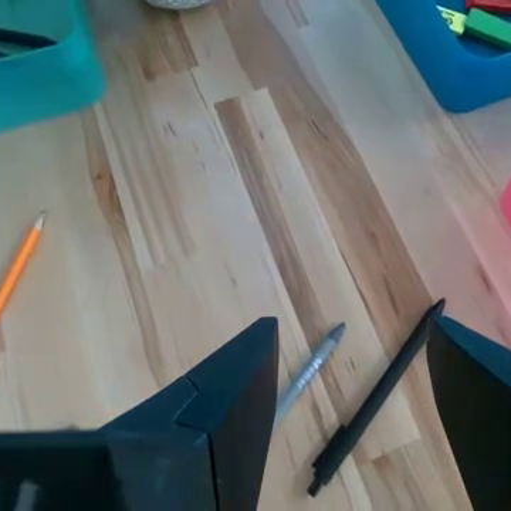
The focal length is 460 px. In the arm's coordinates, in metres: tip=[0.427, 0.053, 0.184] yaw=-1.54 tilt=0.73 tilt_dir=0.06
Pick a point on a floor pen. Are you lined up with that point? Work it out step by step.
Floor pen: pixel (376, 400)
Spot straight below the gripper: (341, 397)
Gap right in the image ≈ 0.022 m
Gap up in the image ≈ -0.002 m
Image right, in the arm's axes = (cos(yaw), sin(yaw)) = (cos(-1.54), sin(-1.54)) = (0.031, -1.000)
Image up, in the arm's axes = (-sin(yaw), cos(yaw)) = (1.000, 0.031)
Move = gap right · image right + gap up · image up = 0.022 · (0.031, -1.000) + (-0.002) · (1.000, 0.031) = (-0.001, -0.022) m
Target = tip + move = (0.427, 0.053) + (-0.001, -0.022) = (0.426, 0.031) m
Distance to move = √((-0.001)² + (-0.022)²) = 0.022 m
Lined up (within 0.02 m)? 0.022 ≥ 0.02, so no
